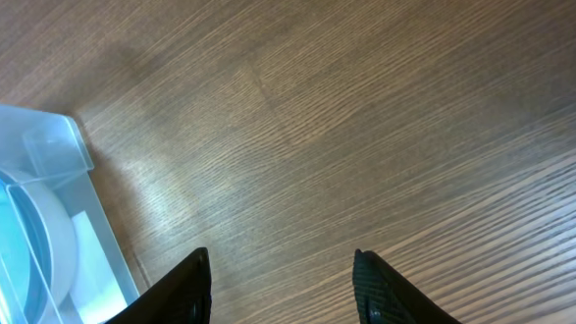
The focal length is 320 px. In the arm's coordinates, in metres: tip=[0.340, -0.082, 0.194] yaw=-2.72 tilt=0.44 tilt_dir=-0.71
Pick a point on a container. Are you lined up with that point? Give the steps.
Container: at (56, 279)
Going straight down, the gripper lands at: (335, 176)
Gap right in the image ≈ -0.262 m
Gap up in the image ≈ -0.101 m
Image right, in the arm's axes = (cos(yaw), sin(yaw)) = (cos(-2.72), sin(-2.72)) = (-0.912, -0.409)
Image up, in the arm's axes = (-sin(yaw), cos(yaw)) = (0.409, -0.912)
Move = gap right * image right + gap up * image up = -0.262 * (-0.912, -0.409) + (-0.101) * (0.409, -0.912) = (0.198, 0.199) m
Goal = tip + move = (0.340, -0.082) + (0.198, 0.199) = (0.538, 0.117) m
Distance to move = sqrt(0.198^2 + 0.199^2) = 0.281 m
Lined up (within 0.02 m)? 0.281 >= 0.02, so no
